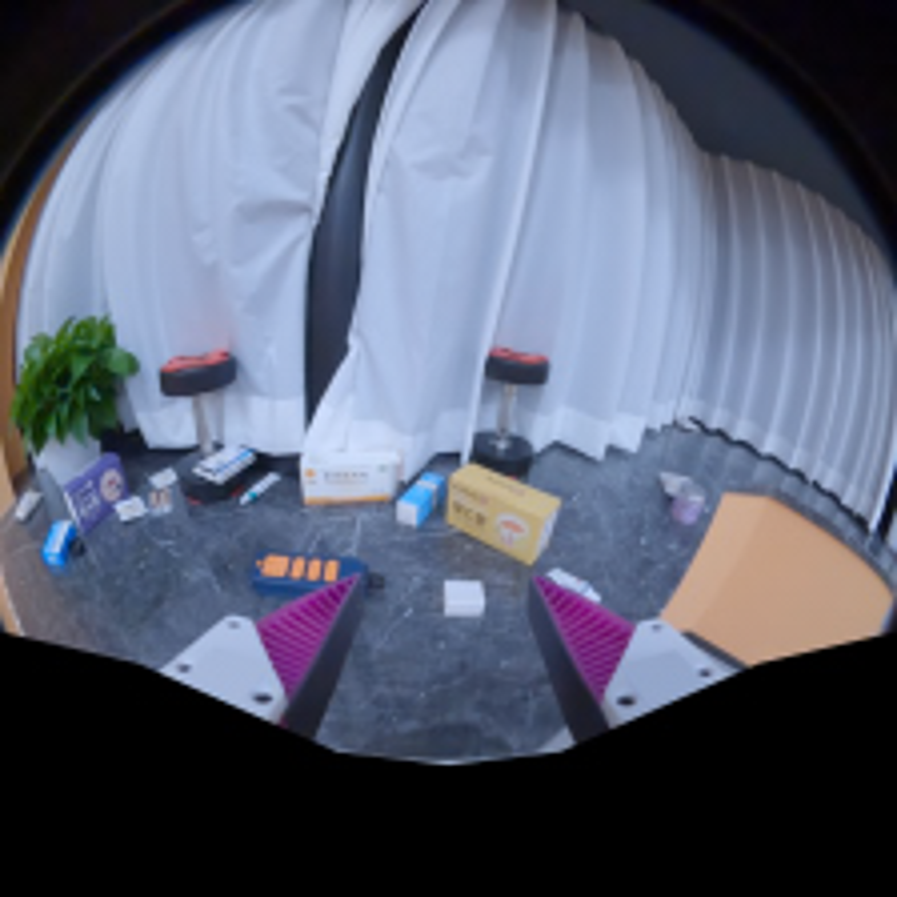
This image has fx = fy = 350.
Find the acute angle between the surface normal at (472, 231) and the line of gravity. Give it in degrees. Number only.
81
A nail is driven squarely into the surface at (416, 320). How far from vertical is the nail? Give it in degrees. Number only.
89
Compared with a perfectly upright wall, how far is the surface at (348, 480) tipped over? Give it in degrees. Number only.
5
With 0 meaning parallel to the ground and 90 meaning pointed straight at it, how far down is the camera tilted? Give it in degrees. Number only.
24
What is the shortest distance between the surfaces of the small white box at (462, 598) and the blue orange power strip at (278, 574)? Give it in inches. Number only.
4
